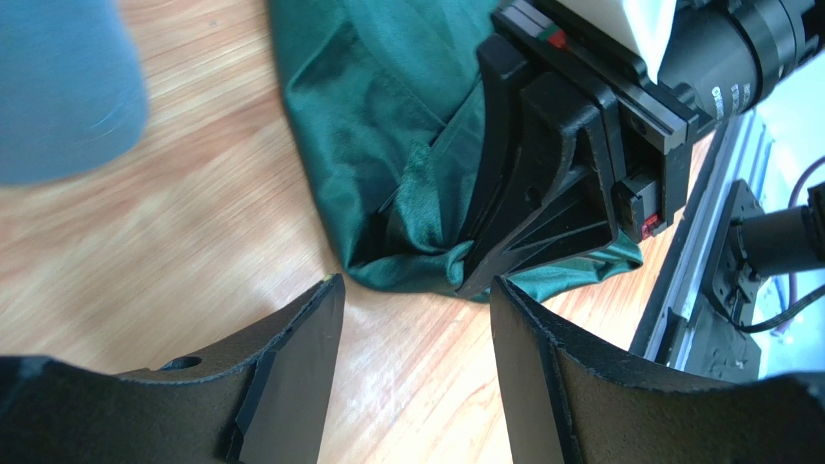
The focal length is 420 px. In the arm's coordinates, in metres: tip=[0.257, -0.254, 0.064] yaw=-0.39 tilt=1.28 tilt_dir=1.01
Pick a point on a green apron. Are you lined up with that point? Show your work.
Green apron: pixel (382, 91)
Spot straight below the gripper: (354, 313)
Error right in the picture ≈ 0.004 m
Error up in the picture ≈ 0.122 m
Picture right, in the arm's axes = (cos(yaw), sin(yaw)) = (cos(-0.39), sin(-0.39)) = (0.925, -0.380)
Picture up, in the arm's axes = (-sin(yaw), cos(yaw)) = (0.380, 0.925)
Move = error right × picture right + error up × picture up = 0.004 × (0.925, -0.380) + 0.122 × (0.380, 0.925) = (0.050, 0.111) m
Target = tip + move = (0.257, -0.254) + (0.050, 0.111) = (0.307, -0.143) m
Length of the move = √(0.050² + 0.111²) = 0.122 m
Lined up (within 0.02 m)? 0.122 ≥ 0.02, so no
